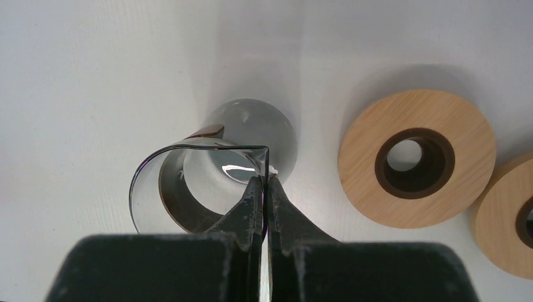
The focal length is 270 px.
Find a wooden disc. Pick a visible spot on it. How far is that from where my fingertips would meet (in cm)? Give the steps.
Where the fingertips would meet: pixel (265, 182), depth: about 14.9 cm
Wooden disc: pixel (408, 199), depth: about 22.8 cm
Ahead = object depth - fingertip depth = 22.8 - 14.9 = 7.9 cm
Right of the fingertips: about 12.0 cm
Down from the fingertips: about 2.4 cm
Straight-line distance = sqrt(ahead^2 + right^2 + down^2) = sqrt(7.9^2 + 12.0^2 + 2.4^2) = 14.6 cm
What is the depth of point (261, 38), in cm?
22.9
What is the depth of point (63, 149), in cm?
28.5
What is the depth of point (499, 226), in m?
0.23
